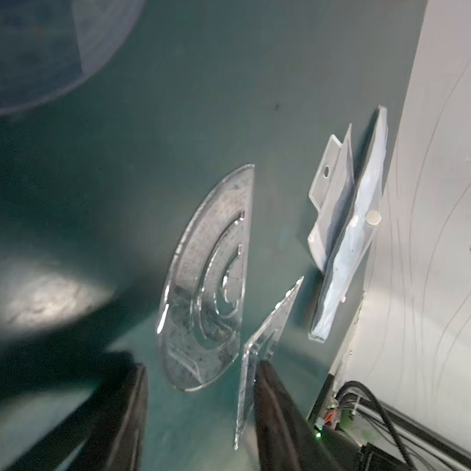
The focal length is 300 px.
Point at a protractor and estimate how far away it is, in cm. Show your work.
Pixel: (207, 289)
Edges: (193, 391), (211, 190)
Apparent size = √((211 − 193)² + (391 − 190)²) = 202 px
Actual size ≈ 8.4 cm
Depth = focal length × actual size ÷ apparent size = 300 × 8.4 ÷ 202 = 12.5 cm
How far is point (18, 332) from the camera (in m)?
0.061
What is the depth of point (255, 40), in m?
0.102
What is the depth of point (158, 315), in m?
0.097
